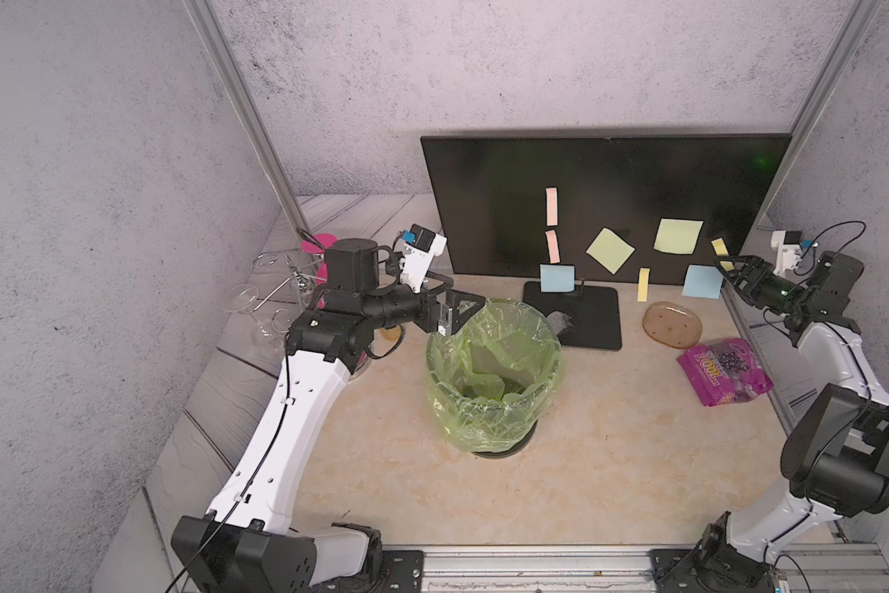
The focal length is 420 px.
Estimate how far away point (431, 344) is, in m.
0.75
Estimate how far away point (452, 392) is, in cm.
68.4
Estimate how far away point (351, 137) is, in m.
0.96
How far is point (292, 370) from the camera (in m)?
0.47
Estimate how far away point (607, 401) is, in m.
0.97
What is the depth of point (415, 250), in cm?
59.3
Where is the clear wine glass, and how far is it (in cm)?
(244, 297), 80.3 cm
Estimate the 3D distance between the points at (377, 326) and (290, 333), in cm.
11.2
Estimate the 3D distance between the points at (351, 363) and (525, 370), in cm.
43.5
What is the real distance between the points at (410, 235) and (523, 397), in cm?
30.4
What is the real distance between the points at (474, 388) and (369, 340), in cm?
43.3
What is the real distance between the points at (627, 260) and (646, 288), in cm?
10.8
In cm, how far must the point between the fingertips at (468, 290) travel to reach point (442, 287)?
5.2
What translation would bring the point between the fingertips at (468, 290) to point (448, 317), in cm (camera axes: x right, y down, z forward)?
-2.0, 4.0, -9.5
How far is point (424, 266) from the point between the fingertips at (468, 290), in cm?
10.8
